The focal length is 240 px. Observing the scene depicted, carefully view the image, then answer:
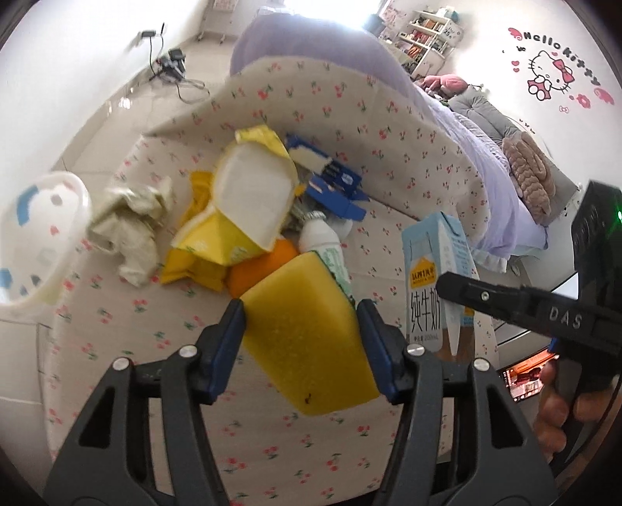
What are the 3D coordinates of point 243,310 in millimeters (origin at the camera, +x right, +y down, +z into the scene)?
(-32, 28, 110)

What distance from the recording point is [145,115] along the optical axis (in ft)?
2.296

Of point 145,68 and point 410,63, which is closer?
point 145,68

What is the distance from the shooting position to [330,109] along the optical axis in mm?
239

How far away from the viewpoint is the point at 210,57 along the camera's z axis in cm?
132.6

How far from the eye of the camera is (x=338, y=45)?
0.690 ft

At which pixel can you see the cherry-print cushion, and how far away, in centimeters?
[272,448], 13.5 centimeters

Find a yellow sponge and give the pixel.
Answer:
[307,335]

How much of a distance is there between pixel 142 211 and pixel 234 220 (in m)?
0.087

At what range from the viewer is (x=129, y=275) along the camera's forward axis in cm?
14.8

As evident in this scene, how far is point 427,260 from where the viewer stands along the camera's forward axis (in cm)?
16.4

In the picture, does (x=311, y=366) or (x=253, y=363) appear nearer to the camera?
(x=311, y=366)

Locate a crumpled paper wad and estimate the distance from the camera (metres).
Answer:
[132, 230], 0.150 metres

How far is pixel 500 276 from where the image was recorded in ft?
2.217

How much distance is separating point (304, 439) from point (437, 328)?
0.132 meters

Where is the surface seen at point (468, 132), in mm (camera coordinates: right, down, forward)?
(498, -366, 557)

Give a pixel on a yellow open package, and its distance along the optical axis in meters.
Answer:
[241, 210], 0.152 meters

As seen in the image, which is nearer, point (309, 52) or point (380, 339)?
point (380, 339)

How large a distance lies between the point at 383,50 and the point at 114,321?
1.396 ft

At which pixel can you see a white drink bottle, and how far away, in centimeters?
(323, 241), 20.5 centimeters

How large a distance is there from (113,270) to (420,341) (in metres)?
0.246

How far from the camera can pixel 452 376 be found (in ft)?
0.214
